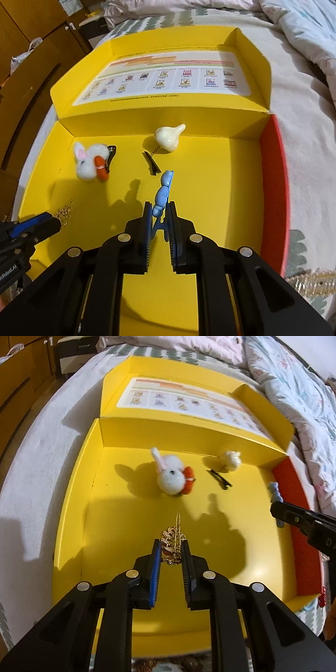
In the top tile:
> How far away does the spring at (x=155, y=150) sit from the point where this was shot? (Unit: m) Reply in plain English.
The z-distance from the camera to the spring at (x=155, y=150) is 0.22m.
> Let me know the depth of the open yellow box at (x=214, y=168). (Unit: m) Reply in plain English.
The camera sees the open yellow box at (x=214, y=168) at a depth of 0.19m.
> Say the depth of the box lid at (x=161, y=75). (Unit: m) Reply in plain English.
The camera sees the box lid at (x=161, y=75) at a depth of 0.23m.
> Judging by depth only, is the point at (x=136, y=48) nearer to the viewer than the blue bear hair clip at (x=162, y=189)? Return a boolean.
False
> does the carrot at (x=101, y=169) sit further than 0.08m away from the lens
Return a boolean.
True
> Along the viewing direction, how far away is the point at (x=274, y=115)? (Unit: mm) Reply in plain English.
The point at (x=274, y=115) sits 148mm from the camera.
